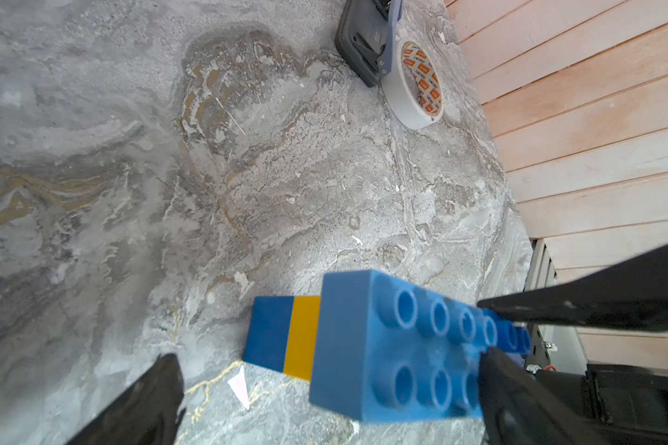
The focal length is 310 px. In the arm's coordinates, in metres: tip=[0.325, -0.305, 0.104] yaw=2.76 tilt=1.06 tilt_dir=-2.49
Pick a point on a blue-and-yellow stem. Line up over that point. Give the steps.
Blue-and-yellow stem: at (279, 334)
Where the gripper would land: (330, 362)
Gap right in the image ≈ 0.020 m (measured parallel to the ground, though from here the point appears left of the landing spot)
Gap up in the image ≈ 0.005 m
Image right, in the arm's axes = (cos(yaw), sin(yaw)) = (cos(2.76), sin(2.76)) = (-0.928, 0.372)
Image up, in the arm's axes = (-sin(yaw), cos(yaw)) = (-0.372, -0.928)
Move = gap right × image right + gap up × image up = 0.020 × (-0.928, 0.372) + 0.005 × (-0.372, -0.928) = (-0.020, 0.003) m
Goal = tip + move = (0.325, -0.305) + (-0.020, 0.003) = (0.305, -0.302) m
Distance to move = √((-0.020)² + 0.003²) = 0.02022 m
Already lined up (within 0.02 m)? 0.02022 ≥ 0.02, so no
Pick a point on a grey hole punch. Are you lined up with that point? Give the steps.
Grey hole punch: at (368, 31)
Where the gripper would land: (330, 362)
Gap right in the image ≈ 0.106 m
Gap up in the image ≈ 0.248 m
Image right, in the arm's axes = (cos(yaw), sin(yaw)) = (cos(2.76), sin(2.76)) = (-0.928, 0.372)
Image up, in the arm's axes = (-sin(yaw), cos(yaw)) = (-0.372, -0.928)
Move = gap right × image right + gap up × image up = 0.106 × (-0.928, 0.372) + 0.248 × (-0.372, -0.928) = (-0.191, -0.191) m
Goal = tip + move = (0.325, -0.305) + (-0.191, -0.191) = (0.134, -0.496) m
Distance to move = √((-0.191)² + (-0.191)²) = 0.270 m
Lined up (within 0.02 m)? 0.270 ≥ 0.02, so no
